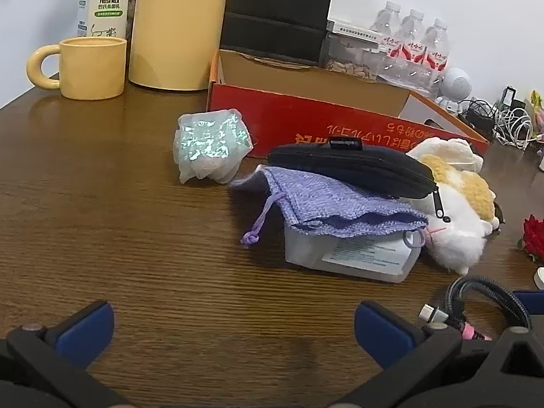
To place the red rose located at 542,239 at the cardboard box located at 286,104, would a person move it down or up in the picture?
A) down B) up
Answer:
B)
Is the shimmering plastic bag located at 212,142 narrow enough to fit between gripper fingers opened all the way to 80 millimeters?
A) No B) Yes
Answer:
B)
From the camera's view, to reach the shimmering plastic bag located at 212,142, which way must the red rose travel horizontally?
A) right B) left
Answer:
B)
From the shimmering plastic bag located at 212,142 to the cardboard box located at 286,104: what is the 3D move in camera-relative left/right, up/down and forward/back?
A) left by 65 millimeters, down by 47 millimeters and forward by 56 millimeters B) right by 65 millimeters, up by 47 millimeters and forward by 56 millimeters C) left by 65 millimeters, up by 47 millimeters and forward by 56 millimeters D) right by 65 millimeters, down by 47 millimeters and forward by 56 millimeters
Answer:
B)
